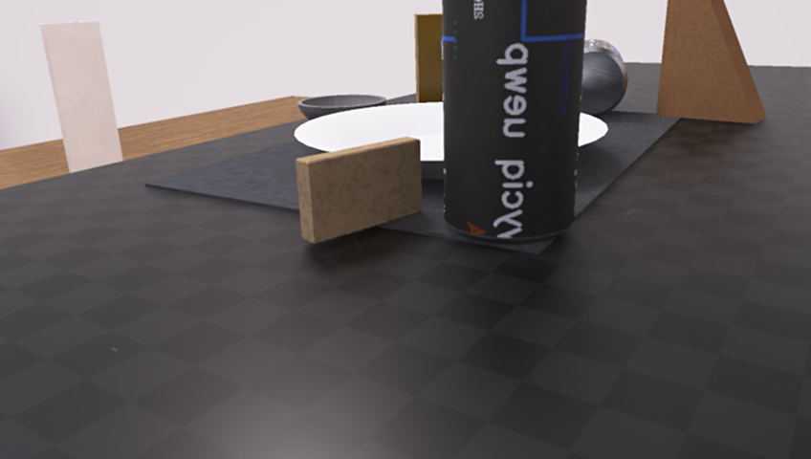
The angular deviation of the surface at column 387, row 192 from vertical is 0 degrees.
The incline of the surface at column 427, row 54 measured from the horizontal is 90 degrees.
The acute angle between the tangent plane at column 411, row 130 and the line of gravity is 71 degrees.
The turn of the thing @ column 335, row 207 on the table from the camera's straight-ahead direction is 49 degrees.
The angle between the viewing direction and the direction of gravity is 71 degrees.
